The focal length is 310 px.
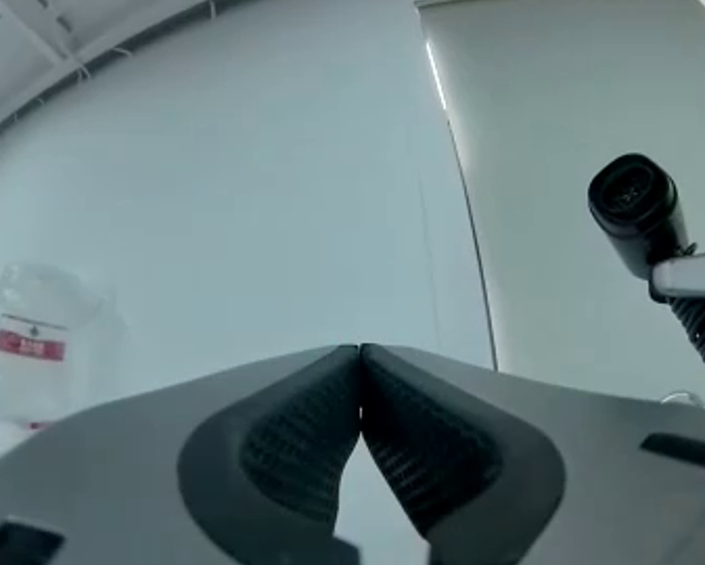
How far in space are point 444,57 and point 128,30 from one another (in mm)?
2011

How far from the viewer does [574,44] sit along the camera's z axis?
2.870 ft

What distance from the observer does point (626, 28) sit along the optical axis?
817 millimetres

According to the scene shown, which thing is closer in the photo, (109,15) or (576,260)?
(576,260)

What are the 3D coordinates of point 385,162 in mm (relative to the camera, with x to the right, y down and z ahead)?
(93, -327, 818)

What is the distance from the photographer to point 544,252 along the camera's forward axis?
2.561ft

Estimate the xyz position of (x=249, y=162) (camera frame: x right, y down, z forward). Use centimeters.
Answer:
(-34.0, -37.9, 94.8)

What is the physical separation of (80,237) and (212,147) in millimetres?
735

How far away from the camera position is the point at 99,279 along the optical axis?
1011 mm

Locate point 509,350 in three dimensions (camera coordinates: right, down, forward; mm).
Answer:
(380, 181, 751)

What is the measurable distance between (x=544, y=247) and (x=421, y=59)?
2.432 feet

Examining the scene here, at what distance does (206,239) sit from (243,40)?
1051 mm

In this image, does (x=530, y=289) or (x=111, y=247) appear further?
(x=111, y=247)

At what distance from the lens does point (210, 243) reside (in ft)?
2.96

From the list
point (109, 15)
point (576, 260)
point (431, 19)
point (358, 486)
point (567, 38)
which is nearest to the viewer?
point (358, 486)

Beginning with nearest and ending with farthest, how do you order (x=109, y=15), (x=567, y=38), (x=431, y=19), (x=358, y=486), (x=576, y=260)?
(x=358, y=486), (x=576, y=260), (x=567, y=38), (x=431, y=19), (x=109, y=15)

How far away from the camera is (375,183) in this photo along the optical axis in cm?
80.9

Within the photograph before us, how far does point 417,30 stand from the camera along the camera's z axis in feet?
3.01

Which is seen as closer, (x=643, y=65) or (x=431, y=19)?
(x=643, y=65)

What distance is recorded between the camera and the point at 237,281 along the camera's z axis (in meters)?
0.84

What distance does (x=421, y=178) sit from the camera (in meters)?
0.78

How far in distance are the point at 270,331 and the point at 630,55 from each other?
1660 mm

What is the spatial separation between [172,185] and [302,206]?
560 mm
